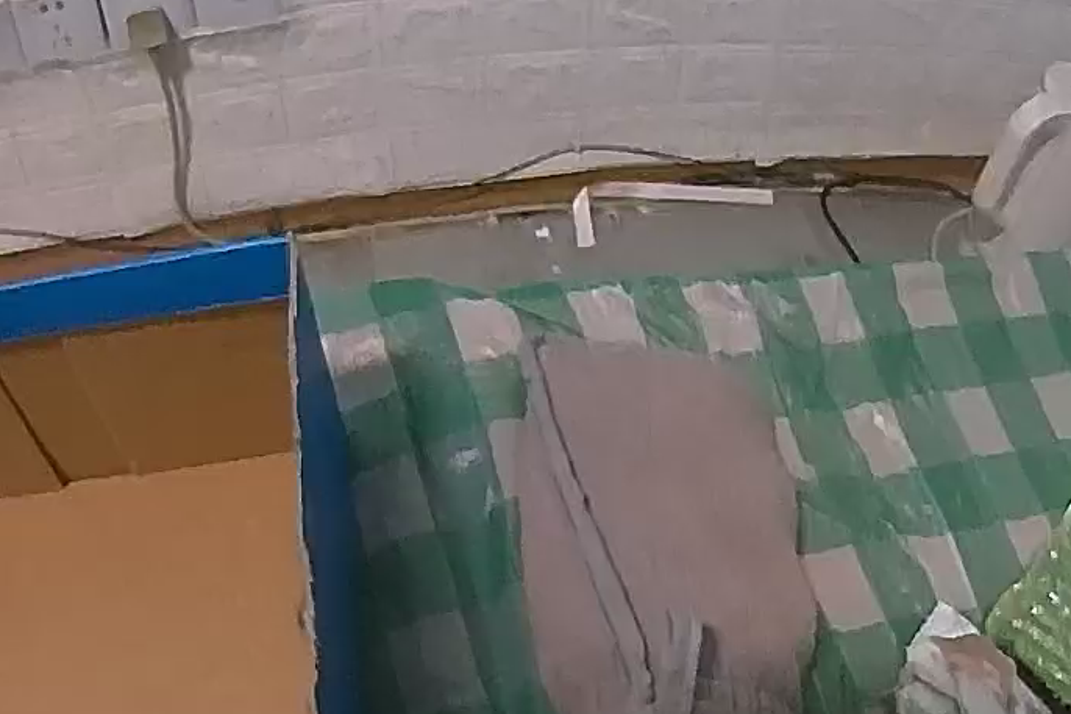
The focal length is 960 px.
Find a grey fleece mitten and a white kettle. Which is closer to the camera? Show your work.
Grey fleece mitten: at (670, 603), depth ≈ 29.3 cm
White kettle: at (1060, 166), depth ≈ 84.3 cm
Depths: 29.3 < 84.3
Answer: grey fleece mitten
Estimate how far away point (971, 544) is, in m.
0.39
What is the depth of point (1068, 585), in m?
0.32
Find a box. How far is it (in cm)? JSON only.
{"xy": [28, 539], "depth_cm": 34.7}
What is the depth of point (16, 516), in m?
0.35
